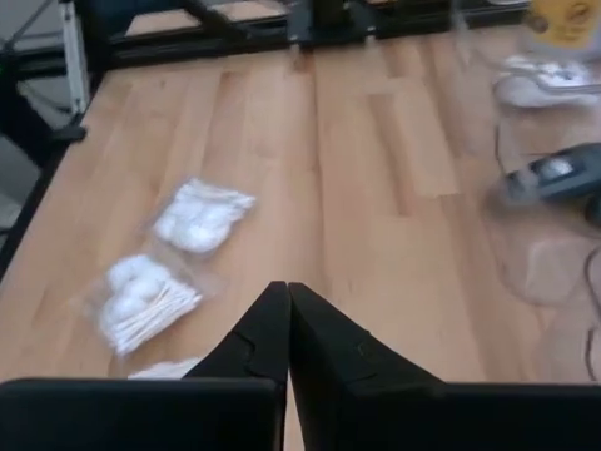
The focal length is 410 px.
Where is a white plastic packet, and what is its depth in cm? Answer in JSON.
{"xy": [205, 207], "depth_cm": 40.6}
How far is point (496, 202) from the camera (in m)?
0.38
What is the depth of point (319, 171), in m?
0.44
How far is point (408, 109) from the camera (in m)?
0.48
